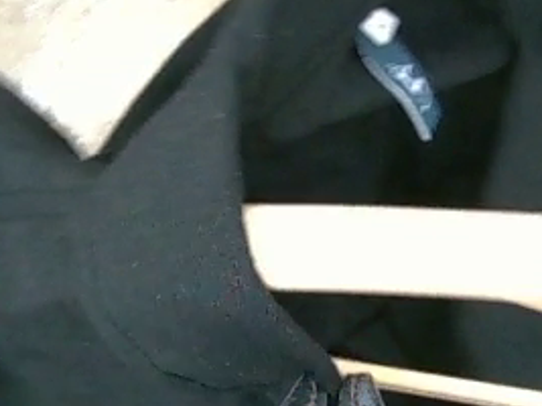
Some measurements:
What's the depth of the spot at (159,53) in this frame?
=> 38.7 cm
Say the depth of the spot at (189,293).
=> 15.3 cm
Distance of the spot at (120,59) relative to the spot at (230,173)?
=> 25.2 cm
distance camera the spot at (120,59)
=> 39.0 cm
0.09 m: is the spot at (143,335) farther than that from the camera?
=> Yes
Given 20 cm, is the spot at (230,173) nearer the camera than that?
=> Yes
